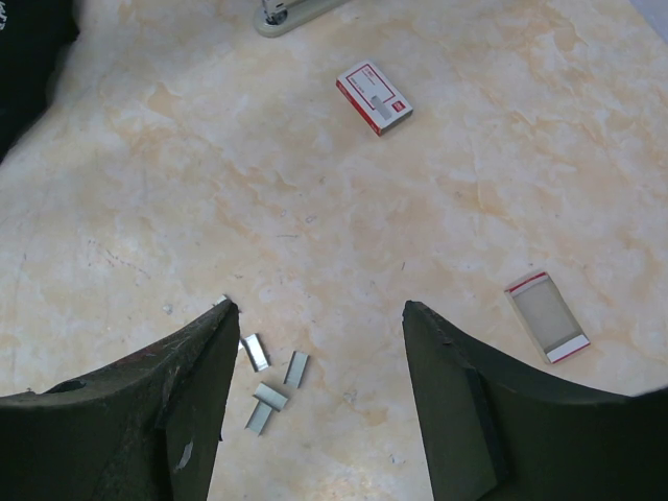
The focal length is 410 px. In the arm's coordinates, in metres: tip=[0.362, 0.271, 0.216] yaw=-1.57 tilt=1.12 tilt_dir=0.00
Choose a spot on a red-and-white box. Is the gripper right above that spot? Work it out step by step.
Red-and-white box: at (362, 84)
Going straight down, the gripper lands at: (325, 336)
Error right in the picture: about 0.033 m
Error up in the picture: about 0.229 m
Picture right, in the arm's axes = (cos(yaw), sin(yaw)) = (cos(-1.57), sin(-1.57)) = (0.001, -1.000)
Picture up, in the arm's axes = (-sin(yaw), cos(yaw)) = (1.000, 0.001)
Move = error right * picture right + error up * picture up = 0.033 * (0.001, -1.000) + 0.229 * (1.000, 0.001) = (0.229, -0.033) m
Goal = tip + move = (0.362, 0.271) + (0.229, -0.033) = (0.591, 0.238) m
Length of the move = sqrt(0.229^2 + (-0.033)^2) = 0.231 m
Lined up (within 0.02 m)? 0.231 >= 0.02, so no
